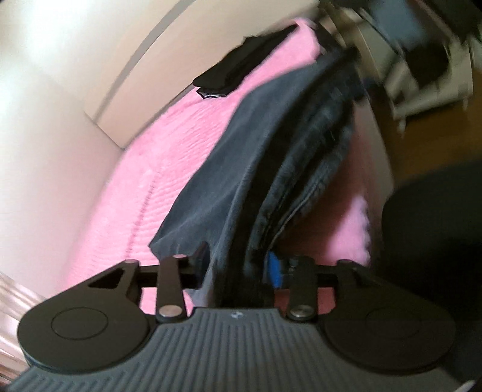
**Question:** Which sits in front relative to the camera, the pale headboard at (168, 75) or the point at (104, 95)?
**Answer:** the pale headboard at (168, 75)

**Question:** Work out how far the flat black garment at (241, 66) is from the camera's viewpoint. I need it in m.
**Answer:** 0.566 m

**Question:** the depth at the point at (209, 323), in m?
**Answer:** 0.058 m

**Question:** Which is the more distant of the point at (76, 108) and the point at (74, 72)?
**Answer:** the point at (76, 108)

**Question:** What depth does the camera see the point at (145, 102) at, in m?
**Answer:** 1.053 m

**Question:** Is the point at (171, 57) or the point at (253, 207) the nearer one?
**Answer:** the point at (253, 207)

